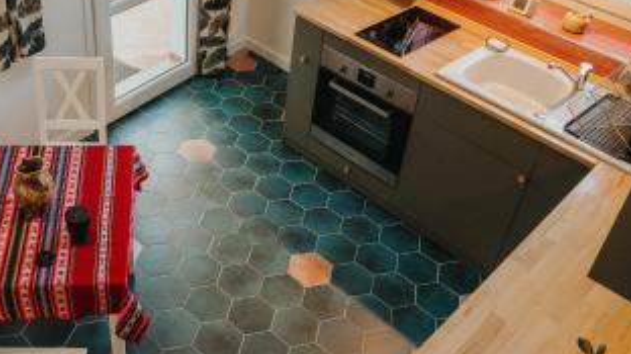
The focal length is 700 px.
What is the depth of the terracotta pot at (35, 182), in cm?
251.4
